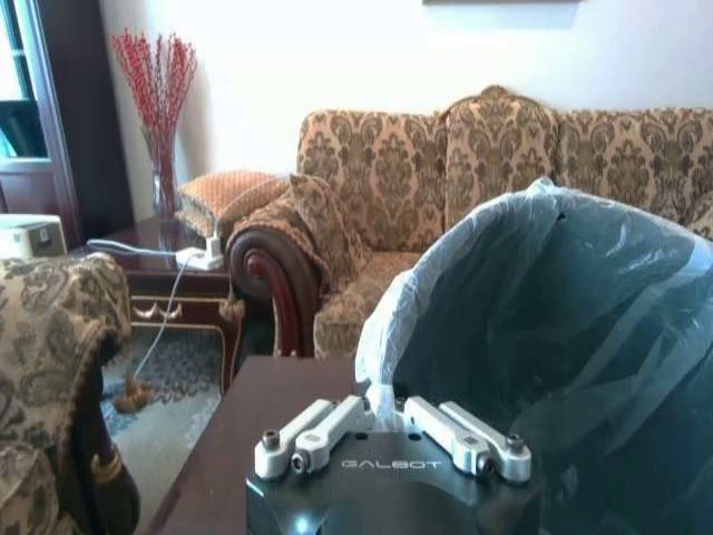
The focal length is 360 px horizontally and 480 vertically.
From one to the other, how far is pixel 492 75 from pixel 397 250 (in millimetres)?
909

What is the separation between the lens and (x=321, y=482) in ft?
0.417

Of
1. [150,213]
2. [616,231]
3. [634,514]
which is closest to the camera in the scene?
[616,231]

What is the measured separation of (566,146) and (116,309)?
190.1 cm

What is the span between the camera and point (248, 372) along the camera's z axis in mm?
875

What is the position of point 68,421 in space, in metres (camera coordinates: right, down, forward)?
(-0.676, 0.265, 0.833)

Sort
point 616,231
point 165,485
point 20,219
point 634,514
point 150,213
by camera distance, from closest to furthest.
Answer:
point 616,231
point 634,514
point 165,485
point 20,219
point 150,213

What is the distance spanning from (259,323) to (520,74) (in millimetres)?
1670

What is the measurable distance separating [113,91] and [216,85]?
631 mm

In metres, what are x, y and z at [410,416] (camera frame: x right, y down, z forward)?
(0.023, 0.050, 0.165)

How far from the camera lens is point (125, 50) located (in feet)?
6.089

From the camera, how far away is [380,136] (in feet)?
5.924

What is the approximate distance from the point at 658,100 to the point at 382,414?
245.6 centimetres

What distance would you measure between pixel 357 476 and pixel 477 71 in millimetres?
2132

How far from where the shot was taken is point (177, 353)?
199.5 cm

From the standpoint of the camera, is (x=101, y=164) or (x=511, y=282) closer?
(x=511, y=282)

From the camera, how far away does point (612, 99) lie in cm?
193.1

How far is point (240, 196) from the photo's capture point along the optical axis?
1.722m

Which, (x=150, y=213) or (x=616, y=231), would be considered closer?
(x=616, y=231)

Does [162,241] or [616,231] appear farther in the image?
[162,241]

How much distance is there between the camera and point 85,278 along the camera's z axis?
91.5 centimetres

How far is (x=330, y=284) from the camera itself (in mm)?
1418

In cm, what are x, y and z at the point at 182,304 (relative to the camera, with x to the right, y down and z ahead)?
(-74.7, 11.0, 151.4)
